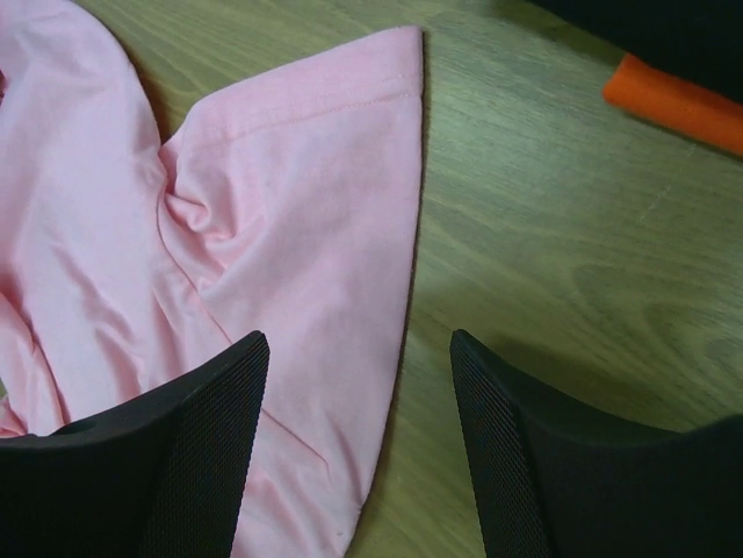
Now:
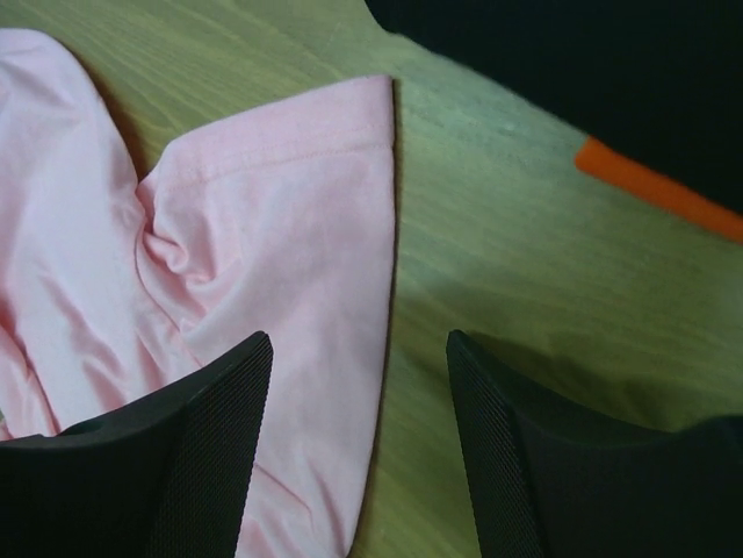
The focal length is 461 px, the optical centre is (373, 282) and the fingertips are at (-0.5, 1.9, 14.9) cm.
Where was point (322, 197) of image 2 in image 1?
[350, 147]
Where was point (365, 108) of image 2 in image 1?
[396, 57]
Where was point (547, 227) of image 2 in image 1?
[571, 164]
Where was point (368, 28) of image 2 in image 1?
out of view
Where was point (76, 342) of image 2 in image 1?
[87, 310]
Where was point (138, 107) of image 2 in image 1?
[163, 73]
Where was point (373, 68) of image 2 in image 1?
[403, 21]
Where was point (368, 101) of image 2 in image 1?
[400, 50]
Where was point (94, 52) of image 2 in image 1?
[119, 21]
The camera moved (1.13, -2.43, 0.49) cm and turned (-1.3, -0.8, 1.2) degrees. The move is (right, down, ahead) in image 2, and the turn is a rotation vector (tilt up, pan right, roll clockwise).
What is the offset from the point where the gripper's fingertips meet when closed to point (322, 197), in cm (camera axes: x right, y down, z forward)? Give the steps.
In image 1: (350, 147)
Lens distortion: small
Without the rotation = (350, 147) rotated by (1.3, 0.8, -1.2) degrees = (353, 136)
Shift in y = 136 − 197 = -61 px
Pixels from centre = 136 − 282 = -146 px
Depth = (focal length × move down − pixels from centre × move ahead) / shift = (461 × (-2.43) − (-146) × 0.49) / (-61) = (-1120.23 − (-71.54)) / (-61) = -1048.69 / (-61) = 17.2 cm
Right of the camera = (x − centre x) × depth / focal length = (322 − 373) × 17.2 / 461 = -1.9 cm
Down from the camera = (y − centre y) × depth / focal length = (197 − 282) × 17.2 / 461 = -3.2 cm
From the fingertips = (right, down, depth) − fingertips = (-1.9, -3.2, 17.2) − (-0.5, 1.9, 14.9) = (-1.4, -5.1, 2.3) cm
Is that point where the fingertips would close? no
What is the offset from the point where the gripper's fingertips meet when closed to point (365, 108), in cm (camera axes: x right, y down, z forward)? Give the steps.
In image 1: (396, 57)
Lens distortion: small
Without the rotation = (396, 57) rotated by (1.3, 0.8, -1.2) degrees = (398, 43)
Shift in y = 43 − 108 = -65 px
Pixels from centre = 43 − 282 = -239 px
Depth = (focal length × move down − pixels from centre × move ahead) / shift = (461 × (-2.43) − (-239) × 0.49) / (-65) = (-1120.23 − (-117.11)) / (-65) = -1003.12 / (-65) = 15.4 cm
Right of the camera = (x − centre x) × depth / focal length = (365 − 373) × 15.4 / 461 = -0.3 cm
Down from the camera = (y − centre y) × depth / focal length = (108 − 282) × 15.4 / 461 = -5.8 cm
From the fingertips = (right, down, depth) − fingertips = (-0.3, -5.8, 15.4) − (-0.5, 1.9, 14.9) = (0.2, -7.7, 0.5) cm
Is that point where the fingertips would close? no
